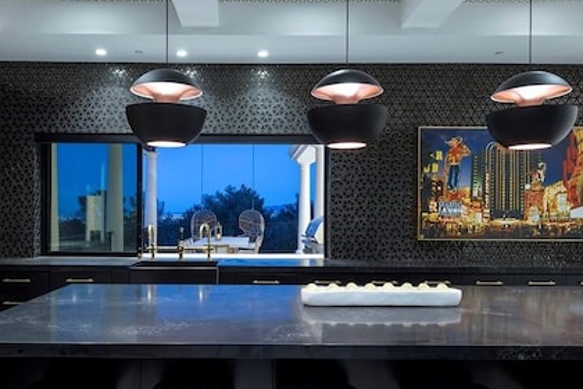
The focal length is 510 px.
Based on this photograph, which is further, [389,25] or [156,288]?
[389,25]

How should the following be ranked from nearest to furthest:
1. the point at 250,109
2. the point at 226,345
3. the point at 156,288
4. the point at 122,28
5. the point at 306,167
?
the point at 226,345
the point at 156,288
the point at 122,28
the point at 250,109
the point at 306,167

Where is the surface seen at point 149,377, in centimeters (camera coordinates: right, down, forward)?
(-63, 81, 217)

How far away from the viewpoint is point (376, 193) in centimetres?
526

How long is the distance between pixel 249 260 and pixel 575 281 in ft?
9.67

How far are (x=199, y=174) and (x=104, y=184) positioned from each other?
3.29 metres

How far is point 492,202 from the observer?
5.31 metres

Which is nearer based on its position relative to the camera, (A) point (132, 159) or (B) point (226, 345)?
(B) point (226, 345)

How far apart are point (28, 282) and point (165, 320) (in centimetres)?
305

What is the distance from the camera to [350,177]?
17.2 feet

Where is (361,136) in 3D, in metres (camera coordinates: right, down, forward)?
(0.33, -0.27, 2.51)

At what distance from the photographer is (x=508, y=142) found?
2.77 meters

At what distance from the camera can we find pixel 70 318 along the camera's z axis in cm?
208

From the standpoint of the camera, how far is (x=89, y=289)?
2957 mm

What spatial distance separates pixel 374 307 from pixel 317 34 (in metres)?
2.66

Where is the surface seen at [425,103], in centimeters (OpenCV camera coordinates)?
(134, -91, 532)

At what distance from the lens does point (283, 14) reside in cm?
437

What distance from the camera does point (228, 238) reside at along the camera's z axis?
710 cm

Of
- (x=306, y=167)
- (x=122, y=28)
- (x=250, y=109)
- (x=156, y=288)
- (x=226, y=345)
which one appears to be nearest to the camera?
(x=226, y=345)

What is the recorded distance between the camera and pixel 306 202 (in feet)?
27.4

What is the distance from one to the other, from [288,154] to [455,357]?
746 cm

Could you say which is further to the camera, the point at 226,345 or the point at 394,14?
the point at 394,14

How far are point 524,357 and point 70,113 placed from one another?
4.68 meters
